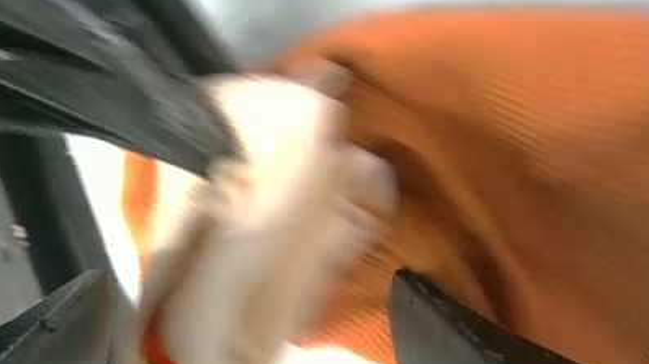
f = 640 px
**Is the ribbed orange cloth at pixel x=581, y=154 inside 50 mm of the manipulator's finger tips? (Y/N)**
N.

